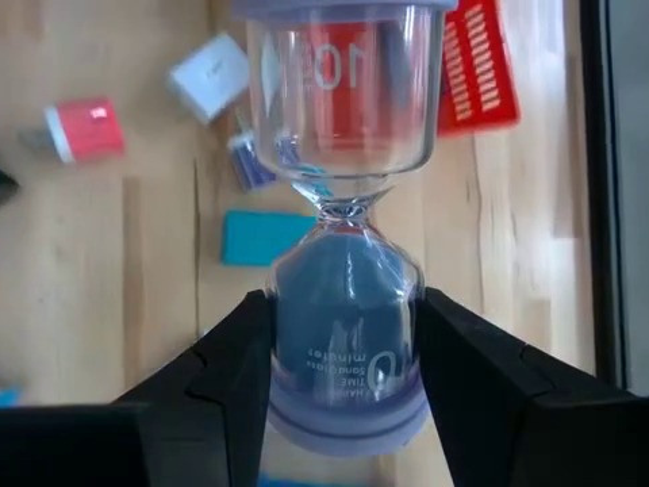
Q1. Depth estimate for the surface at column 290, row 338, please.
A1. 9.6 centimeters

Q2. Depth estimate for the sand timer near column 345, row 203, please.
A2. 9.2 centimeters

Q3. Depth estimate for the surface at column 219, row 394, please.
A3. 6.0 centimeters

